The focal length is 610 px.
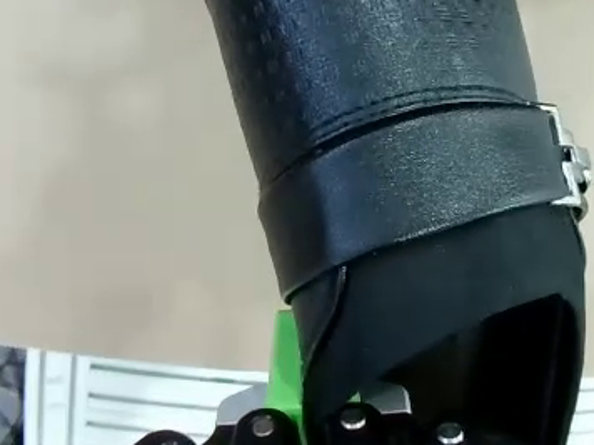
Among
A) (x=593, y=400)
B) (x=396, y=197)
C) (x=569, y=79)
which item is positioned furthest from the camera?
(x=593, y=400)

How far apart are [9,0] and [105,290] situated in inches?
7.83

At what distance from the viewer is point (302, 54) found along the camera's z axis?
0.11 meters

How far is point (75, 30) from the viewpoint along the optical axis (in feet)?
1.16

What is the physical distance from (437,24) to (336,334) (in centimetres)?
6.1

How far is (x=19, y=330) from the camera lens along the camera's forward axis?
37.5cm

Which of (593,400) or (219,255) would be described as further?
(593,400)

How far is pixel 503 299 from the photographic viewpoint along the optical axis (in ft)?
0.33

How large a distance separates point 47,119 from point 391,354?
0.32m

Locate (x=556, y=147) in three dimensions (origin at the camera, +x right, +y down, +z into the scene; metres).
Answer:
(0.053, -0.015, 0.115)

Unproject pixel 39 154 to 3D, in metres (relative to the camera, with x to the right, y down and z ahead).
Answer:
(-0.164, -0.042, 0.360)

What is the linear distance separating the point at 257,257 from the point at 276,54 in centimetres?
29.7

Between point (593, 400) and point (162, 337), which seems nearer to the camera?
point (162, 337)

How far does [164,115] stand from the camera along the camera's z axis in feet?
1.23

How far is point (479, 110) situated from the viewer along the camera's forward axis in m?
0.11

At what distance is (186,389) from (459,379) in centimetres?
45.9

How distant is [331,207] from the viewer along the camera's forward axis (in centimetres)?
10.8

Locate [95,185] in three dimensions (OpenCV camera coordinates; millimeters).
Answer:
(-128, -22, 372)

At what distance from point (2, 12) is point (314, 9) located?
0.31 m

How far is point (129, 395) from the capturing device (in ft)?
1.78

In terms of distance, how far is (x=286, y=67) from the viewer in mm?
113

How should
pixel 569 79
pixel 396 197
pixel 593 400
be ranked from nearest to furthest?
pixel 396 197 → pixel 569 79 → pixel 593 400

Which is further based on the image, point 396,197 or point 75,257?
point 75,257
